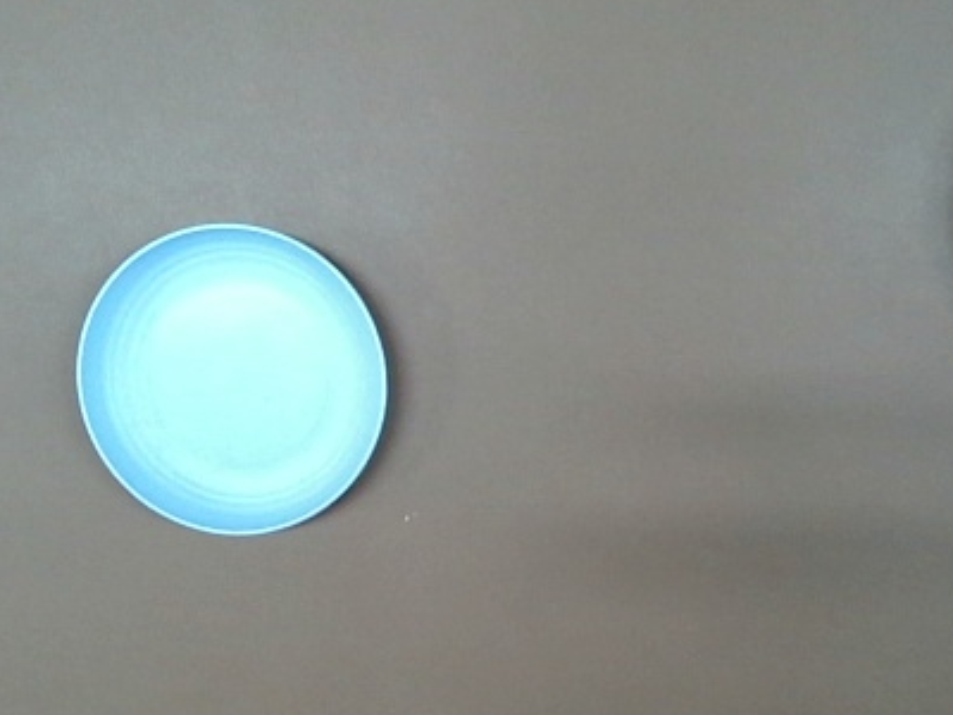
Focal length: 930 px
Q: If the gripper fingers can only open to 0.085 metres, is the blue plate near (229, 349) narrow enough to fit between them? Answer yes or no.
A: no
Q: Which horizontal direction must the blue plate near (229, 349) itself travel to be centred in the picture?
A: right
